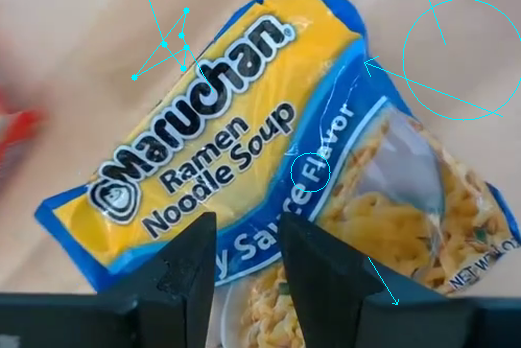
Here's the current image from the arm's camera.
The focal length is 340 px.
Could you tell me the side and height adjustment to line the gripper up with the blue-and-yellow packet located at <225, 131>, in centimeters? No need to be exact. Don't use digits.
left one centimetre, up three centimetres
